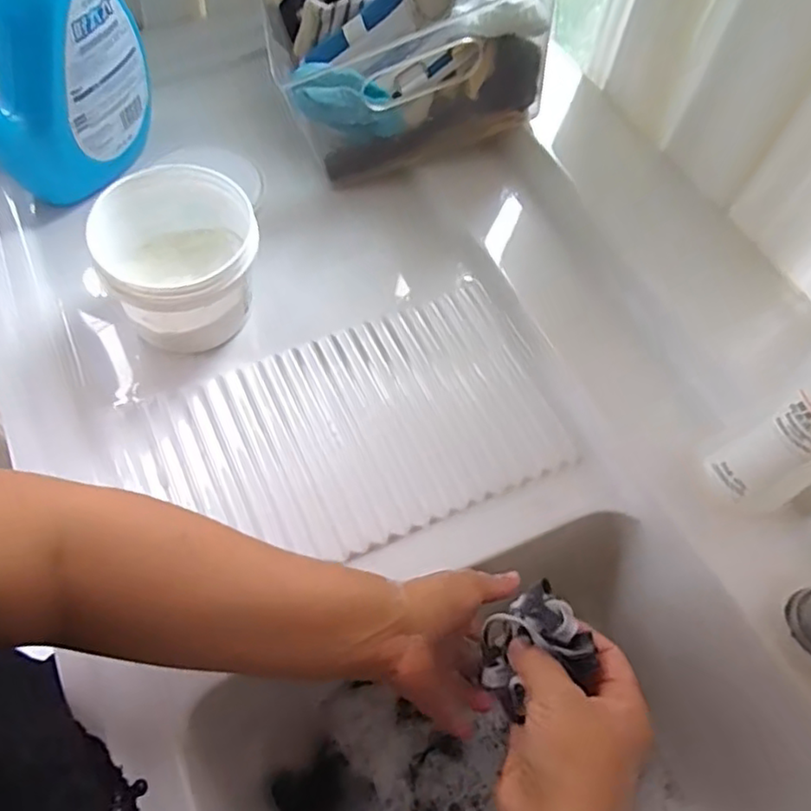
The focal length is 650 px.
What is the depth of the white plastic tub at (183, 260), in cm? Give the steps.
Edges: (172, 164), (172, 352)
Real size ≈ 15.8 cm
Apparent size = 352 - 164 = 188 px
Distance = focal length × real size / apparent size = 650 × 15.8 / 188 = 54.6 cm
